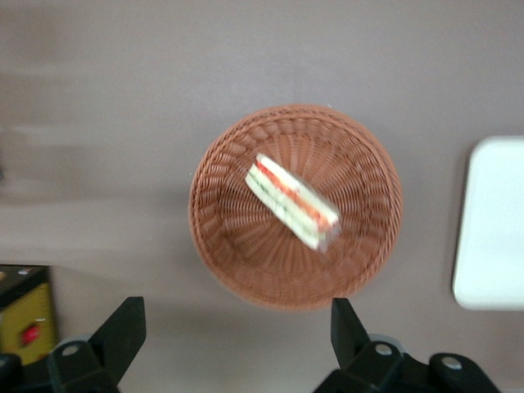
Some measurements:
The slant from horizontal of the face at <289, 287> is 49°.
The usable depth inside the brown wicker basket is 48 millimeters.
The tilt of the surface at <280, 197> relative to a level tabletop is 43°.
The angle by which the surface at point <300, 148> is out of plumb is 89°.
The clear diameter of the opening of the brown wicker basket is 275 millimeters.
